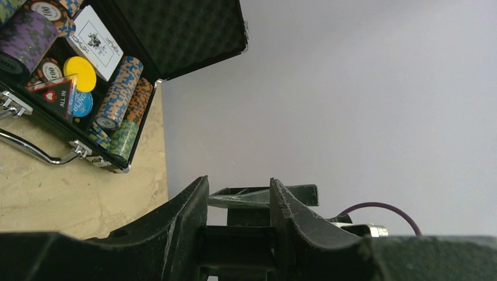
From the fingertips, how far forward (along the gripper axis) is the open chip case at [70, 64]?
Answer: About 22.5 centimetres along the axis.
Say whether the arm needs to shift left or right to align with the open chip case at [70, 64].
Answer: Left for the open chip case at [70, 64].
